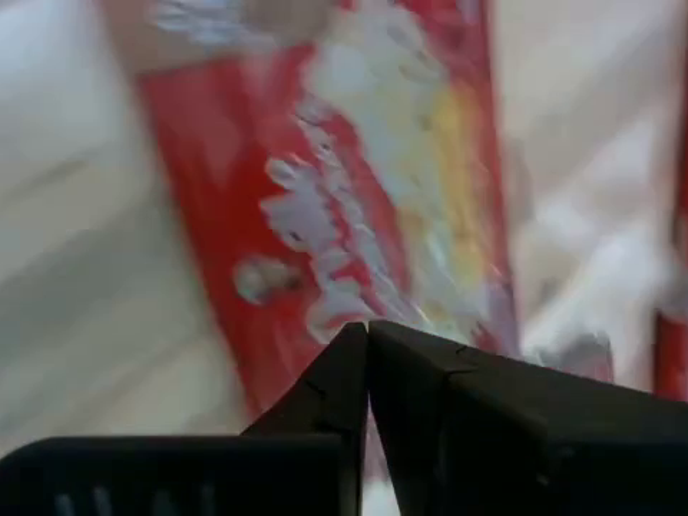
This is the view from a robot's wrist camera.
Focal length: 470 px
How far is the point at (x=608, y=349) from where the picture was taken?
roughly 26.2 cm
Between the point at (x=46, y=76) and the point at (x=510, y=23), which is further from where the shot was taken?
the point at (x=510, y=23)
How far into the scene is the point at (x=568, y=80), counting from the camera?
roughly 19.7 cm
What is the distance between the camera and the point at (x=672, y=208)?
roughly 27.1 cm
Using depth, how far is the point at (x=46, y=76) from the point at (x=568, y=80)?
roughly 19.0 cm
For the log: distance between the point at (x=35, y=317) and the point at (x=510, y=23)?
roughly 17.8 cm
Straight-line distance, the point at (x=672, y=208) to the point at (x=608, y=349)?
roughly 8.9 cm
Give me the depth of the point at (x=181, y=125).
roughly 11.3 cm
